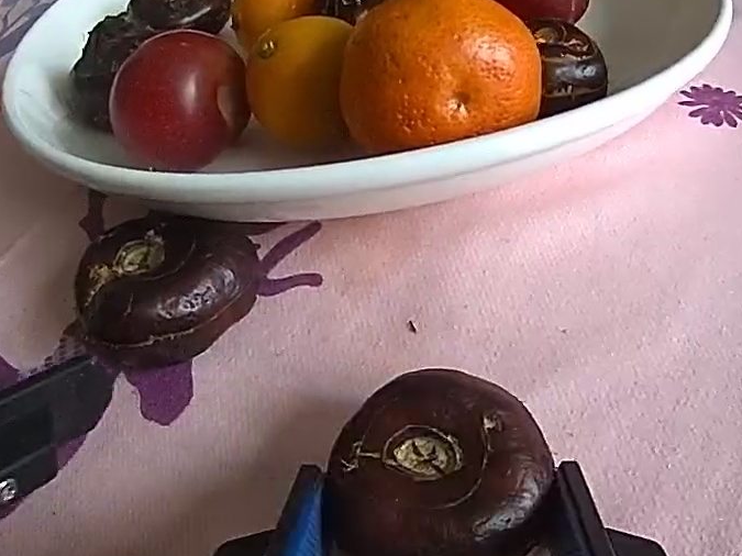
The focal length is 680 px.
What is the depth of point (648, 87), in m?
0.14
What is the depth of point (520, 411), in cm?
12.3
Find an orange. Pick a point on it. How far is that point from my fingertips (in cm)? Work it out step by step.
Where the fingertips would meet: pixel (448, 501), depth ~ 12.9 cm
Orange: pixel (440, 63), depth ~ 13.6 cm
Ahead = object depth - fingertip depth = 13.6 - 12.9 = 0.7 cm
Right of the fingertips ~ -0.2 cm
Down from the fingertips ~ -8.9 cm
Straight-line distance = sqrt(ahead**2 + right**2 + down**2) = sqrt(0.7**2 + (-0.2)**2 + (-8.9)**2) = 8.9 cm
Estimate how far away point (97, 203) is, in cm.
19.5
